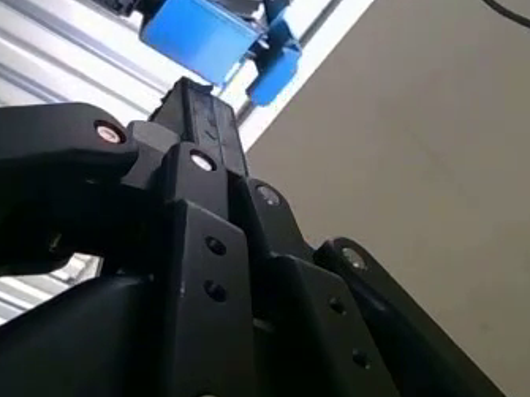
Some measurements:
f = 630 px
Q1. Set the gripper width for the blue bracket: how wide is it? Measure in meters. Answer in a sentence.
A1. I'd put it at 0.018 m.

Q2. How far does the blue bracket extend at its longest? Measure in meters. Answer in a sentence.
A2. I'd say 0.027 m.

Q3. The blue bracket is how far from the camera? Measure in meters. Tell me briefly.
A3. Maybe 0.165 m.

